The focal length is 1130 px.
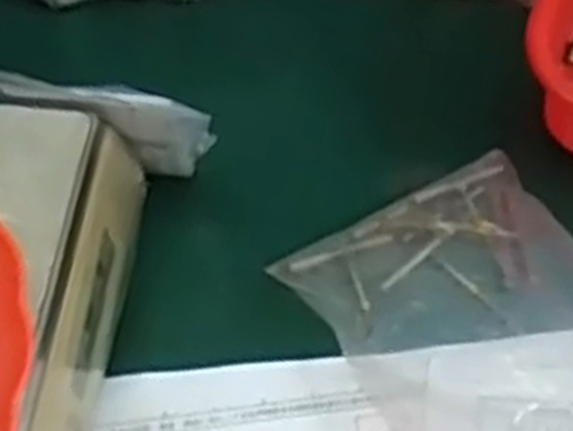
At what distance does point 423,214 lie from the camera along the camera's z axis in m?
0.584

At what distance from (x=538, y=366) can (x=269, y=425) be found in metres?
0.133

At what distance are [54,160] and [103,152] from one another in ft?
0.103

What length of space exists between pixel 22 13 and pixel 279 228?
8.02 inches

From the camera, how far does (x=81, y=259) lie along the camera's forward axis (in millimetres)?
494

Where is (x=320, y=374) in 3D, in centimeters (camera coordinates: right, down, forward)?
(1.7, 7.8, 56.0)

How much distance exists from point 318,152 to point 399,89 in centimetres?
6.2

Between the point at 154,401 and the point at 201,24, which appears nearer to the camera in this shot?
the point at 154,401

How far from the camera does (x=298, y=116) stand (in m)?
0.648

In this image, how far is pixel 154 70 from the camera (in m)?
0.655

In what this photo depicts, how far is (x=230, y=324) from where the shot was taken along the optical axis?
582 mm

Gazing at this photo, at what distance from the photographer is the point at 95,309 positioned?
1.707ft

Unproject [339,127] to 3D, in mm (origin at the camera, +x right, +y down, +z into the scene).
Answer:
(30, -50, 647)

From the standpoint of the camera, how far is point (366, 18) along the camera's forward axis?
668mm

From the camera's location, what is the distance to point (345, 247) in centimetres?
58.1

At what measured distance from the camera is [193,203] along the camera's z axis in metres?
0.613

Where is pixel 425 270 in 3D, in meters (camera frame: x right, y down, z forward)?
(0.071, 0.028, 0.576)

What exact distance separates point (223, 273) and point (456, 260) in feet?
0.397

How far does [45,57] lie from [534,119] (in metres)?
0.285
